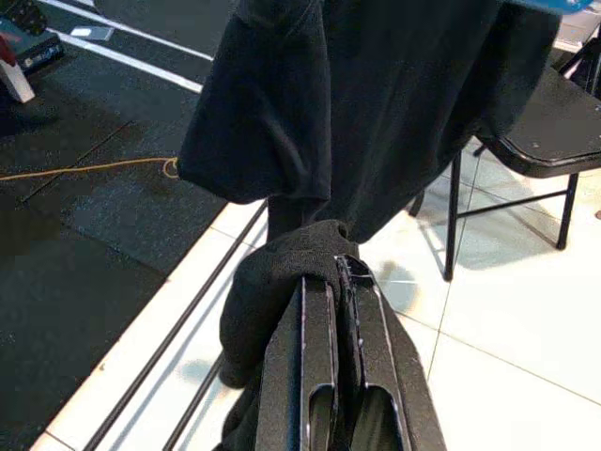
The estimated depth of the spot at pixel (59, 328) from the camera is 80 centimeters.
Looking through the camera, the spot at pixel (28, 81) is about 126 centimeters away.
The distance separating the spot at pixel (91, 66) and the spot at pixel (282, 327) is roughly 159 centimeters.
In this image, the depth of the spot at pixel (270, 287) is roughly 9 centimeters.
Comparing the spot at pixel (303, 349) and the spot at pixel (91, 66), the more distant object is the spot at pixel (91, 66).
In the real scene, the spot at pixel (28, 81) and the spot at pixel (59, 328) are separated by 92 centimeters, point to point.
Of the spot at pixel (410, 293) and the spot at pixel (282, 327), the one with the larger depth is the spot at pixel (410, 293).
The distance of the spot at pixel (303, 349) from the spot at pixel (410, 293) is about 100 centimeters.
